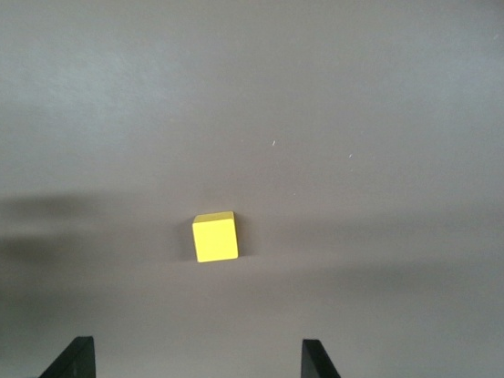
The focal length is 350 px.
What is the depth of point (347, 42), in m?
0.413
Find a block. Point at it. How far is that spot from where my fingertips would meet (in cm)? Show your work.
Where the fingertips would meet: pixel (201, 348), depth ≈ 16.4 cm
Block: pixel (215, 237), depth ≈ 42.0 cm
Ahead = object depth − fingertip depth = 42.0 − 16.4 = 25.6 cm
Right of the fingertips ≈ 0.0 cm
Down from the fingertips ≈ -3.9 cm
Total distance = √(ahead² + right² + down²) = √(25.6² + 0.0² + (-3.9)²) = 25.9 cm
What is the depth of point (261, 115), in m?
0.434
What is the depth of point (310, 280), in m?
0.480
